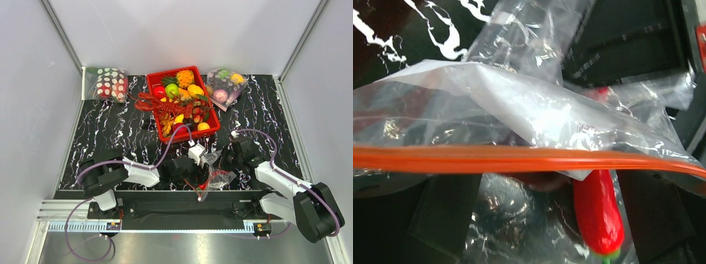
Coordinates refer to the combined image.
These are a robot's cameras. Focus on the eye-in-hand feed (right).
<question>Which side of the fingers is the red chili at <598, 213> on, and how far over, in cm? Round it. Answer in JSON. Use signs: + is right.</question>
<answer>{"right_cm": 3}</answer>
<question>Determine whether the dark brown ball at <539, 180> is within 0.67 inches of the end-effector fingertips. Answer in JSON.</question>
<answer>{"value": false}</answer>
